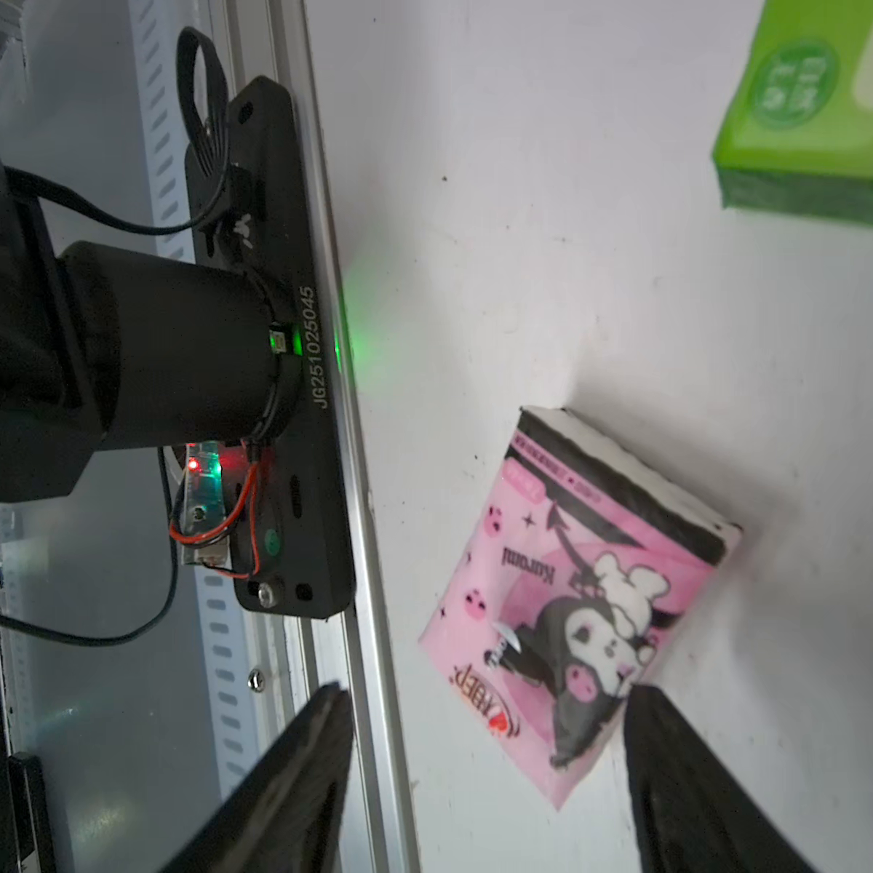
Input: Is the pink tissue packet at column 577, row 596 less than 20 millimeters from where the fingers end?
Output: No
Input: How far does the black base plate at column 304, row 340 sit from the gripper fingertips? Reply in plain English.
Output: The straight-line distance between the gripper tips and the black base plate at column 304, row 340 is 136 millimeters.
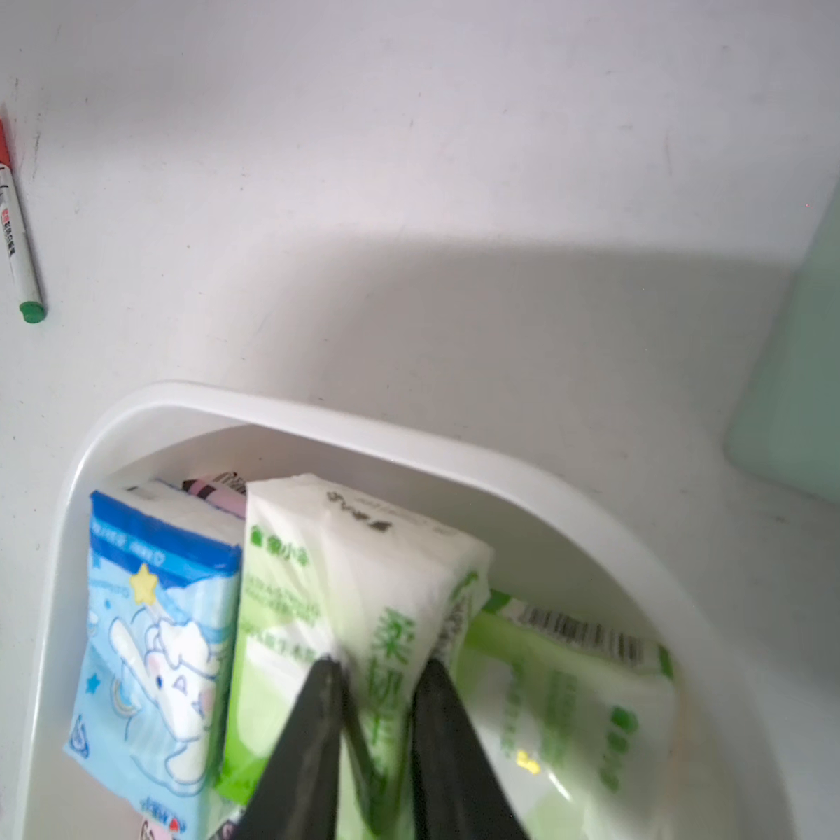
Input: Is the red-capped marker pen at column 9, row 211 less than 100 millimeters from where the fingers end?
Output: No
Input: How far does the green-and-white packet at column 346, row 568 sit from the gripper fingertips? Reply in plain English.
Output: The straight-line distance between the gripper tips and the green-and-white packet at column 346, row 568 is 26 millimeters.
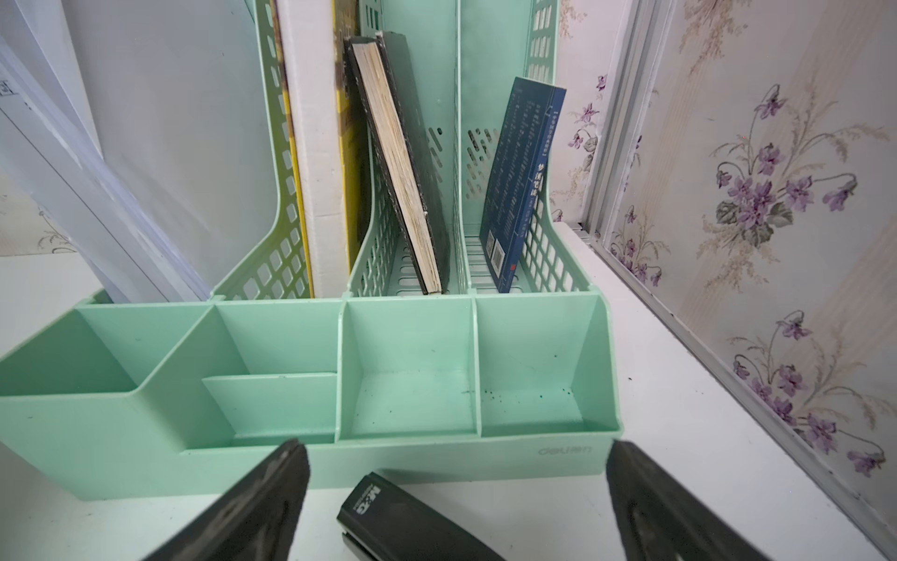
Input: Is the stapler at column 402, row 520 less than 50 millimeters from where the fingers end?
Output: No
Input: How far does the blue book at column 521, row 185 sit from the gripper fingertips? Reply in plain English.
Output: The straight-line distance between the gripper tips and the blue book at column 521, row 185 is 264 millimeters.
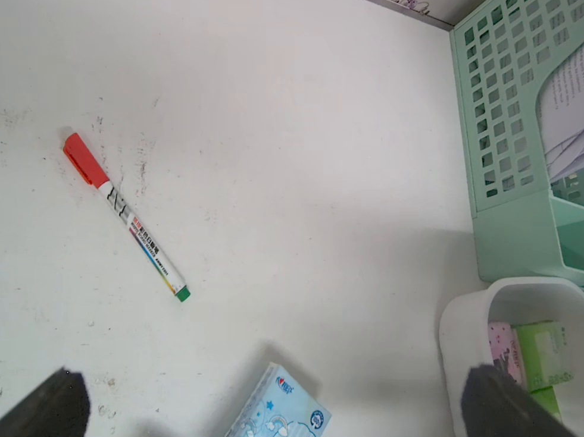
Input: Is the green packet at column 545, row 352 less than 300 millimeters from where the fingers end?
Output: No
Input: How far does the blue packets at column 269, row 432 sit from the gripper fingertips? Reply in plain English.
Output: The straight-line distance between the gripper tips and the blue packets at column 269, row 432 is 212 millimeters.
